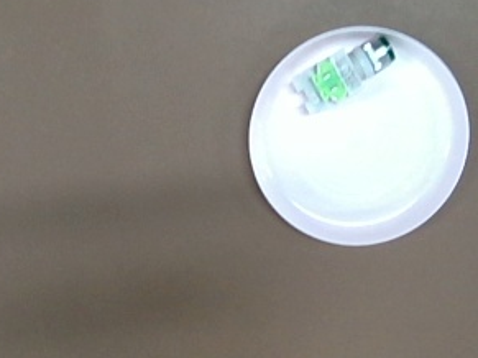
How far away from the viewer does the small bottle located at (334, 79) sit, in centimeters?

I'd estimate 51.6 centimeters.

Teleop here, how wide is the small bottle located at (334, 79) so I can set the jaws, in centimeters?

3.3 centimeters or so.

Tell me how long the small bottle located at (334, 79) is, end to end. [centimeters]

8.0 centimeters, roughly.

